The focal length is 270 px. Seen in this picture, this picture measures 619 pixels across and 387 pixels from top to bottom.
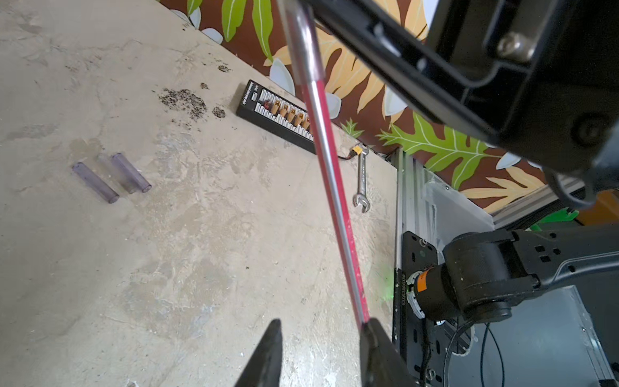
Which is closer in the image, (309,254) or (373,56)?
(373,56)

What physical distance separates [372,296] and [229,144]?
0.275 metres

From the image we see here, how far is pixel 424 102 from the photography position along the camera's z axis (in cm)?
8.2

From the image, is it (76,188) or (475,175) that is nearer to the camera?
(76,188)

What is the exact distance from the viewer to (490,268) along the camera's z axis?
29.1 centimetres

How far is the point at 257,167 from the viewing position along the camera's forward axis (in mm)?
379

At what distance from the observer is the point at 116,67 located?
1.145 ft

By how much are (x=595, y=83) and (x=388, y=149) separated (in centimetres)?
55.4

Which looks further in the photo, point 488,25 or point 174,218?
point 174,218

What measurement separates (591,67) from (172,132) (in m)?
0.370

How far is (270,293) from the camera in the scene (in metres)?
0.304

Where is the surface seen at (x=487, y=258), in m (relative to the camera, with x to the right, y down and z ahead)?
(0.199, 0.067, 0.296)

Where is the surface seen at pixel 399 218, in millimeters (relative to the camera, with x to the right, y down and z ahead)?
(160, 41, 475)

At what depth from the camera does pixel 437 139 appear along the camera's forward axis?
1.803 feet

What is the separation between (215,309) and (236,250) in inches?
2.37

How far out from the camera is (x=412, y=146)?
0.579 metres

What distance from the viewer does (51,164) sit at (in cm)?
26.6

